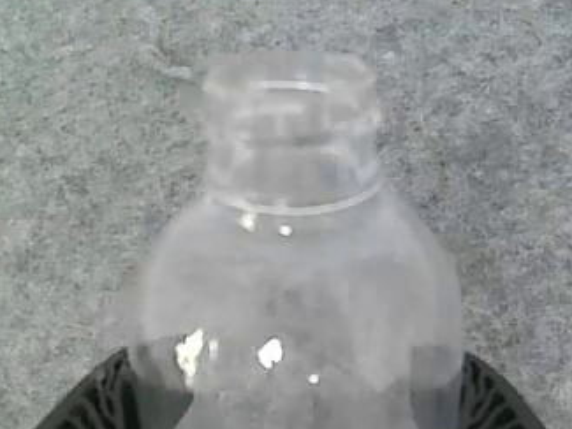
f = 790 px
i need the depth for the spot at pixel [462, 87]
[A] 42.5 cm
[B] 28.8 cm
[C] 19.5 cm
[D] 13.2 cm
B
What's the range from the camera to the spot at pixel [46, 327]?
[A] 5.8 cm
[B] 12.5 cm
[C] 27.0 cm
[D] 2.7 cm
C
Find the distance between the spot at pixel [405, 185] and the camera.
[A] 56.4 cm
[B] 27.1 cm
B
